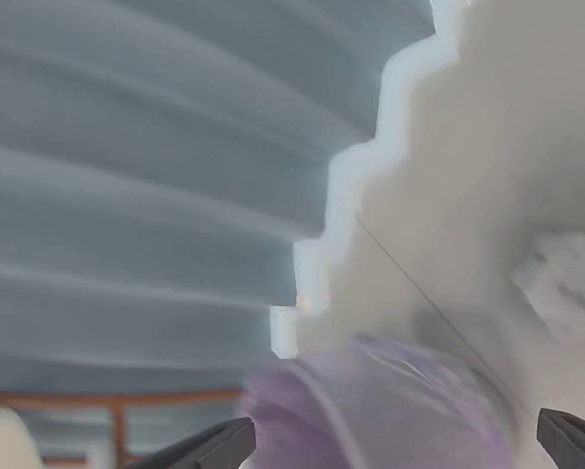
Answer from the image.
(1) Point <341, 81> is how far from the camera?
Solution: 477 millimeters
(2) How far away does point <244, 7> sit from the point where this was shot?
Solution: 393 millimeters
(3) Which is farther away in this picture, point <395, 223> or point <239, 316>?
Solution: point <239, 316>
(4) Along the viewing direction, how far away is point <246, 48>?
Solution: 401 millimeters
(5) How far back from the lens is point <387, 93>?
Solution: 528 millimeters
(6) please estimate depth for point <234, 231>
Solution: 627 millimeters
(7) Estimate the distance that separates point <395, 223> and point <387, 93>.
Solution: 249 millimeters
